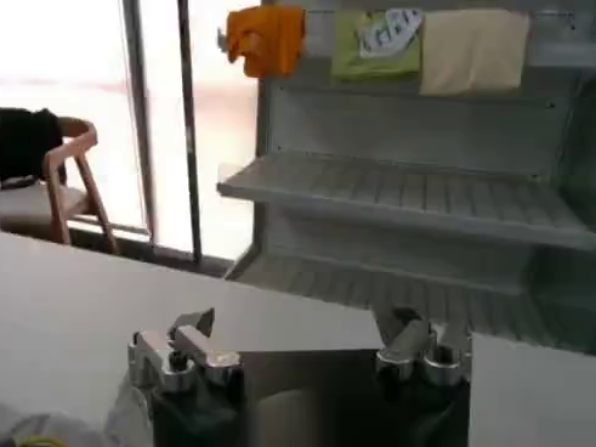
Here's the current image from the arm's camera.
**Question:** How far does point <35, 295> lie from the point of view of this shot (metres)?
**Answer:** 0.471 m

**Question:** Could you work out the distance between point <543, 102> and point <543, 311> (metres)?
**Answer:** 0.581 m

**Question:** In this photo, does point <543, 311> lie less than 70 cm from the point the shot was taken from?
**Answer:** no

